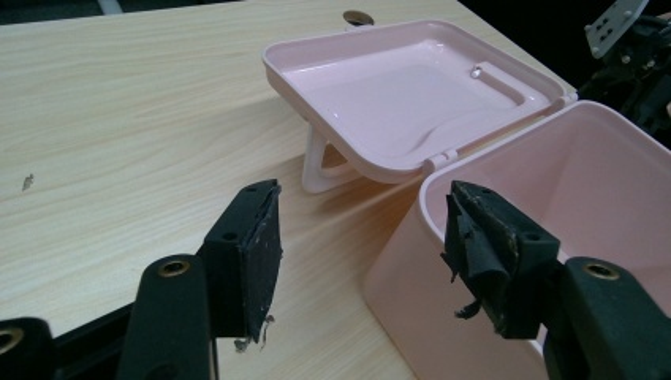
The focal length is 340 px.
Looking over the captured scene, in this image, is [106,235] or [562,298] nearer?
[562,298]

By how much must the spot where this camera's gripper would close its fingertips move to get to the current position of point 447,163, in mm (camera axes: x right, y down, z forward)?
(52, -21, 78)

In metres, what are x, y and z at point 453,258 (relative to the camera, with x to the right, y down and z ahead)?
(0.033, 0.019, 0.095)

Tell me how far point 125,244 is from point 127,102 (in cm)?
15.7

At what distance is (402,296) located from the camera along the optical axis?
0.214m

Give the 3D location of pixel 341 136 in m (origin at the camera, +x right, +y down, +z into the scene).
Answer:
(0.004, -0.031, 0.205)

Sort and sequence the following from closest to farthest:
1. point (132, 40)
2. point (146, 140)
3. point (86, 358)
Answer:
1. point (86, 358)
2. point (146, 140)
3. point (132, 40)

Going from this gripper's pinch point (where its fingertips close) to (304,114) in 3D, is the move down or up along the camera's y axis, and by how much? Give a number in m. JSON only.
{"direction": "up", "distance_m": 0.058}

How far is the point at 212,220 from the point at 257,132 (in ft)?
0.357

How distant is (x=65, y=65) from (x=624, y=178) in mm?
521

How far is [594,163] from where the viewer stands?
283mm

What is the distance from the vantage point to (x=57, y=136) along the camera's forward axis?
294mm

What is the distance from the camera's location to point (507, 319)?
7.5cm

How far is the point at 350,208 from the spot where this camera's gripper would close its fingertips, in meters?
0.203

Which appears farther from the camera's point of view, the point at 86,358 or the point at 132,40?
the point at 132,40

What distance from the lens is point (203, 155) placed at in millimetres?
315

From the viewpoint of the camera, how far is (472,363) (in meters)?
0.180

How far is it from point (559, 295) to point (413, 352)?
0.184 metres

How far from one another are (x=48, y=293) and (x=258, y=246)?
23.3 cm

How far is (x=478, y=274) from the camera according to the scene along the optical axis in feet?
0.259

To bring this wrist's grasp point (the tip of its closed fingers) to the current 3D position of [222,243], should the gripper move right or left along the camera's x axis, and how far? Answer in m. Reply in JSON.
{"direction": "left", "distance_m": 0.033}

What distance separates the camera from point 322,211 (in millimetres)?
307

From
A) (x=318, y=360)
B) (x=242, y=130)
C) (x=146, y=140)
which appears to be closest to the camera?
(x=318, y=360)

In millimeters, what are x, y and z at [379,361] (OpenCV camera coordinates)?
(32, 123, 243)

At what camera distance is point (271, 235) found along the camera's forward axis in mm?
88

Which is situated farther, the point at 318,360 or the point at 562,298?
the point at 318,360

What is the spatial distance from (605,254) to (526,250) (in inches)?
12.06
